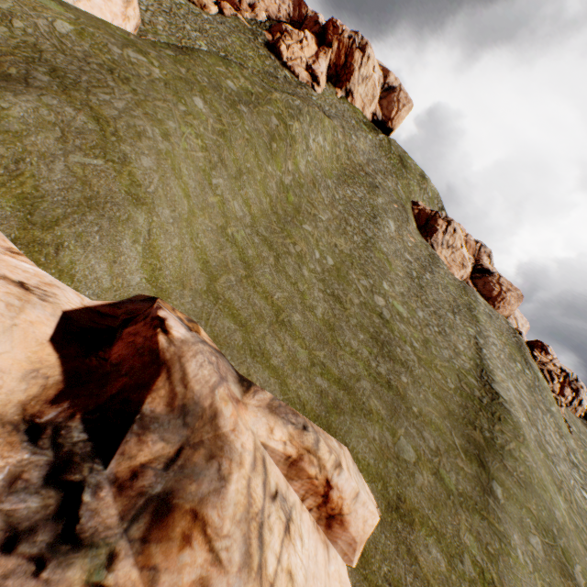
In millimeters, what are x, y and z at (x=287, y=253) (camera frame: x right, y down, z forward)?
(-429, -2870, 21109)

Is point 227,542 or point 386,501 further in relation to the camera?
point 386,501

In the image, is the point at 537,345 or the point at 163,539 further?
the point at 537,345

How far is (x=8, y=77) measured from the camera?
430 inches

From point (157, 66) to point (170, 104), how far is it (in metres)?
3.81

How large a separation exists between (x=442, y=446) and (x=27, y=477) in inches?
732

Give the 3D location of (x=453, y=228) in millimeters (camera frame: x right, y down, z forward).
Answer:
(28356, -11456, 52000)

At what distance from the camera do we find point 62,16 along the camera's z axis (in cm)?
1520

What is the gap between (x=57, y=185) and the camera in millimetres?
9914

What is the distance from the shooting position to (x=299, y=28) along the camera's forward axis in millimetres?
61250

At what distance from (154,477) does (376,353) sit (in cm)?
1650

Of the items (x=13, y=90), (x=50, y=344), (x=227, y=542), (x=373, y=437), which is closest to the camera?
(x=227, y=542)

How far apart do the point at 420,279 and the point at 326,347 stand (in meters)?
23.4

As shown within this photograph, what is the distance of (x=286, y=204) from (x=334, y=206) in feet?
29.3

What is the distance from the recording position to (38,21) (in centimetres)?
1391

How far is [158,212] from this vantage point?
12.4m

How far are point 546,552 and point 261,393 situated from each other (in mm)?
18798

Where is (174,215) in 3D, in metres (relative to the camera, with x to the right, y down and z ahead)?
(-5.31, -3.50, 13.12)

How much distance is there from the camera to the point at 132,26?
23109mm

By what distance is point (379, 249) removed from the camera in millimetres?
32656

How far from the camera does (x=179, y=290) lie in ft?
41.1

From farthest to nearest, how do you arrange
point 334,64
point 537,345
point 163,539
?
1. point 334,64
2. point 537,345
3. point 163,539

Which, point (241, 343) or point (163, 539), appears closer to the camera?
point (163, 539)
